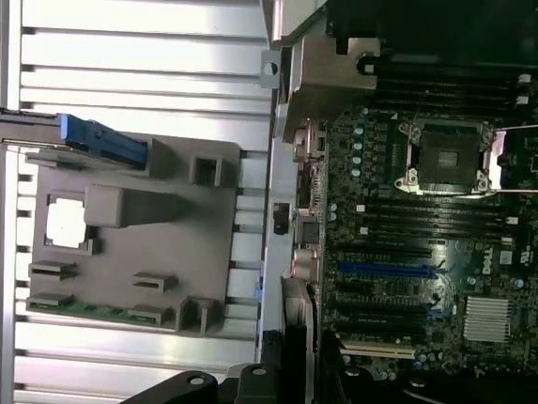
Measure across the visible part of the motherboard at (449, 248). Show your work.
Actual span ≈ 30.7 cm
Endpoints: (449, 69), (449, 373)
Span in pixels = 373 − 69 = 304 px
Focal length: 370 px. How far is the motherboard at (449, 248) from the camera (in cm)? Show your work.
Distance = focal length × actual span / span in pixels = 370 × 30.7 / 304 = 37.4 cm
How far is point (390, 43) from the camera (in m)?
0.336
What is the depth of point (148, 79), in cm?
39.8
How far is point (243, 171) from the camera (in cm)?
39.9
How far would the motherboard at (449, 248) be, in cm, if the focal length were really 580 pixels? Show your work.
Distance = focal length × actual span / span in pixels = 580 × 30.7 / 304 = 58.6 cm
